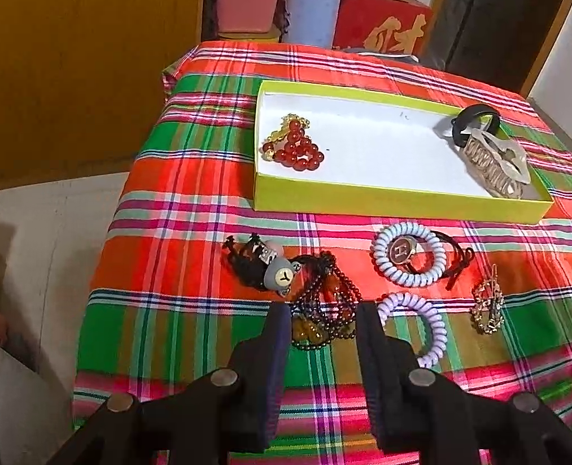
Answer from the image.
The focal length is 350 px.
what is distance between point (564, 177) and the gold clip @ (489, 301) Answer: The direct distance between point (564, 177) and the gold clip @ (489, 301) works out to 287 millimeters.
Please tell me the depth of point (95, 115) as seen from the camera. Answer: Seen from the camera, point (95, 115) lies at a depth of 772 millimeters.
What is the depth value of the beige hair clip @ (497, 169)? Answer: From the viewpoint of this photo, the beige hair clip @ (497, 169) is 288 millimeters away.
